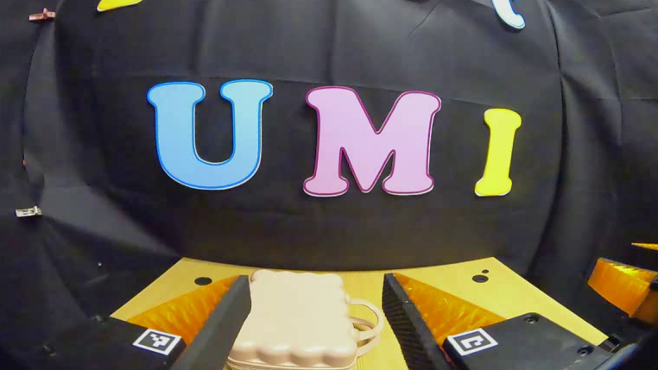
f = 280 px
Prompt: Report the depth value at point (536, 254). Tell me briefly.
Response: I'd estimate 0.934 metres.

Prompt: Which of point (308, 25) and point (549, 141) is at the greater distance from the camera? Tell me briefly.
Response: Point (549, 141), it's more distant.

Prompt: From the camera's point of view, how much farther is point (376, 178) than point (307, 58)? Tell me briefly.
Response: Roughly 0.104 metres.

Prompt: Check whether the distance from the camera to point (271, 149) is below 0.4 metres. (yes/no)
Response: No

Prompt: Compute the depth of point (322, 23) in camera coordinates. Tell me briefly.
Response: 0.630 metres or so.

